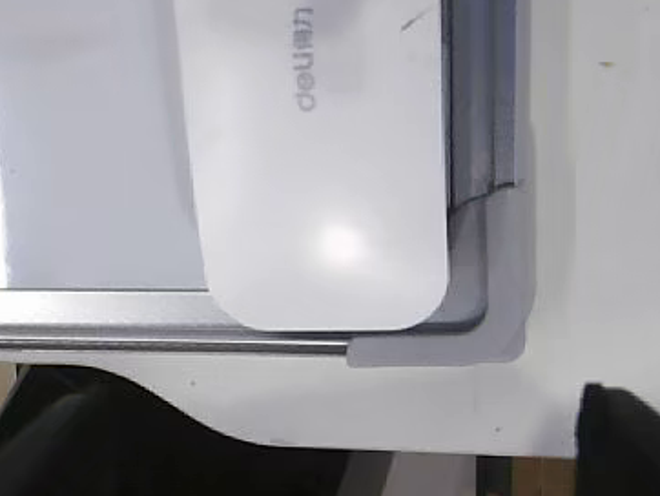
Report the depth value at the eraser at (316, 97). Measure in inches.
about 8.1 inches
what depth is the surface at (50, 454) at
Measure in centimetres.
about 9.7 centimetres
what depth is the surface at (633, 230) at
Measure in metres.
about 0.240 metres
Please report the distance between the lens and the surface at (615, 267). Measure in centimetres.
about 24.3 centimetres
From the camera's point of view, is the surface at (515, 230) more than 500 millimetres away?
no
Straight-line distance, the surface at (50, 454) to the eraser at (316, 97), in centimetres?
about 12.5 centimetres
